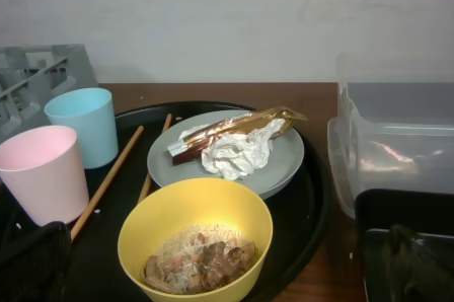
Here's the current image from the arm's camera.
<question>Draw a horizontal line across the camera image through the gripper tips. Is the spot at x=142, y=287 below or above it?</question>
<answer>below</answer>
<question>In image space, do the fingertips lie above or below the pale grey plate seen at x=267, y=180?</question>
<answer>below</answer>
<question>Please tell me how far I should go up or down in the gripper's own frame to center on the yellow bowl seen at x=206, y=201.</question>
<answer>125 mm down</answer>
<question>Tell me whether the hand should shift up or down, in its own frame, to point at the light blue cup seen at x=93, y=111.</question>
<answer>down</answer>
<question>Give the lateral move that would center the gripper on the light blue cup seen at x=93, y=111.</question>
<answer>153 mm left</answer>
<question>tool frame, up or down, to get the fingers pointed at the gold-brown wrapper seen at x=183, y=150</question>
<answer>down</answer>
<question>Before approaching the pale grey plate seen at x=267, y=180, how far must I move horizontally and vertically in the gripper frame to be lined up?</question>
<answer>45 mm right / 145 mm down</answer>
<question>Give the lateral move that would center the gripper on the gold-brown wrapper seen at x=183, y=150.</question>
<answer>51 mm left</answer>
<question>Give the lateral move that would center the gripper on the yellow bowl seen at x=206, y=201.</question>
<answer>19 mm left</answer>
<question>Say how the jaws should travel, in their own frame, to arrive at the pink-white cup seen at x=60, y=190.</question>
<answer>159 mm left / 121 mm down / 185 mm forward</answer>
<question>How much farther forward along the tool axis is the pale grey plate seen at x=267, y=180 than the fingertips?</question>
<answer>approximately 236 mm</answer>
